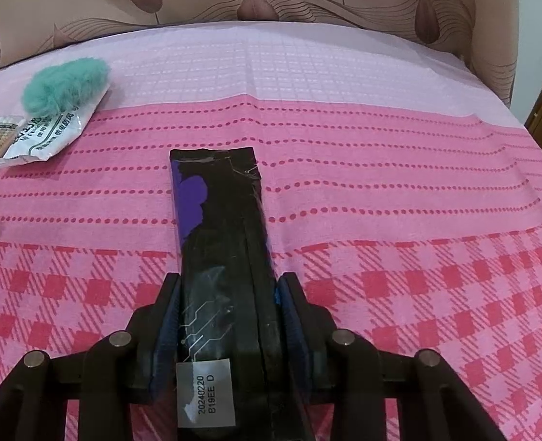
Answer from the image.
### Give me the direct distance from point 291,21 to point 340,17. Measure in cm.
7.2

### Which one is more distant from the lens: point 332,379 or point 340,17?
point 340,17

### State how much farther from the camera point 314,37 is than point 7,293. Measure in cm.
20.2

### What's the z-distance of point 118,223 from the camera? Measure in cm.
13.8

